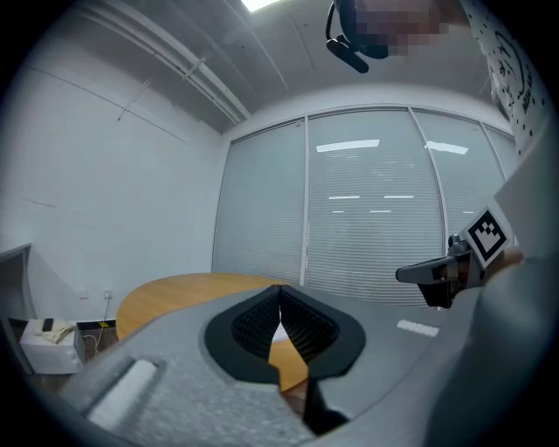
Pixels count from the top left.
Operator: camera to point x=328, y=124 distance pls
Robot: 111 cm
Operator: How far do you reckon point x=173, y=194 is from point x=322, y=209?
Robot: 155 cm
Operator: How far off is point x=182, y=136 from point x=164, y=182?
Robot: 70 cm
